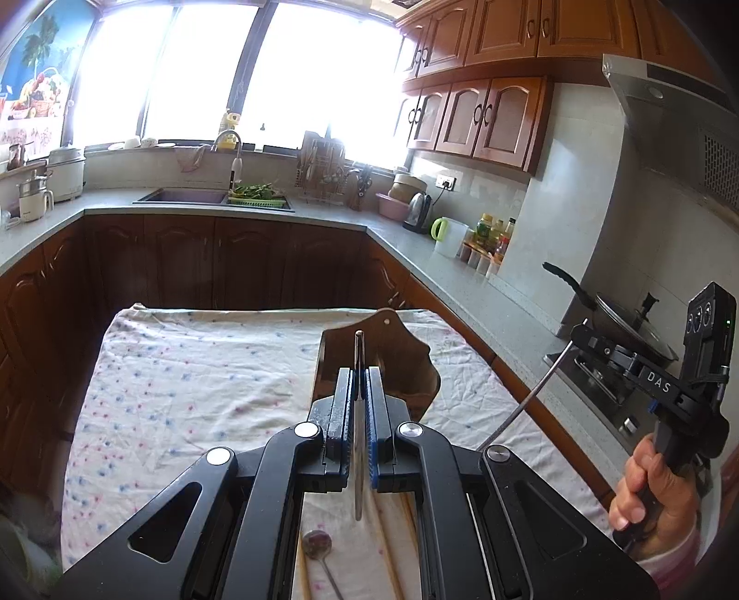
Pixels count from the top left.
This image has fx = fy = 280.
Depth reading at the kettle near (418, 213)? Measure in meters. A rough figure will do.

1.47 m

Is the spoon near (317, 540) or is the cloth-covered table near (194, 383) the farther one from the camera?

the cloth-covered table

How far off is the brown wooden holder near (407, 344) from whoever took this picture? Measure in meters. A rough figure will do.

0.36 m

